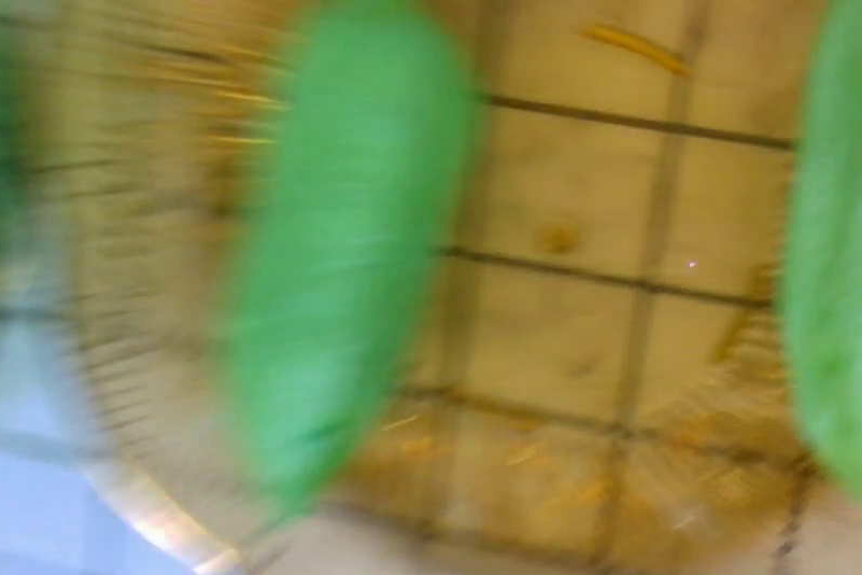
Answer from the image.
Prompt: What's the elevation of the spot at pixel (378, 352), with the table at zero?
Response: About 38 mm.

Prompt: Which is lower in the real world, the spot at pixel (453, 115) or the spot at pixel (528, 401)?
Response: The spot at pixel (528, 401).

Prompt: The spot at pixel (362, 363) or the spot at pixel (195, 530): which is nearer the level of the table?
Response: The spot at pixel (195, 530).

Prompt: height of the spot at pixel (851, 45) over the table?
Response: About 39 mm.

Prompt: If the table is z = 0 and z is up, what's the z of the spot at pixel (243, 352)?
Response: About 46 mm.

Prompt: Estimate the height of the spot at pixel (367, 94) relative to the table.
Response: About 48 mm.

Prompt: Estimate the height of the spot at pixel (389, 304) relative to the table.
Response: About 40 mm.

